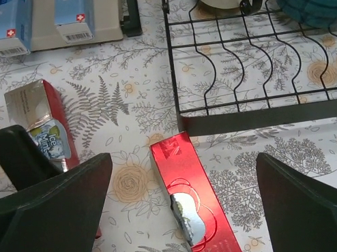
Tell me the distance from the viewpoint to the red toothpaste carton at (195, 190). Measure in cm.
24.9 cm
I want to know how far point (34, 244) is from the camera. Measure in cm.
7.9 cm
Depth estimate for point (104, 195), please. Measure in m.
0.142 m
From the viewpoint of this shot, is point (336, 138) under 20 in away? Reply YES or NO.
YES
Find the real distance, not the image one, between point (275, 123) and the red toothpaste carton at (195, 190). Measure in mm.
118 mm
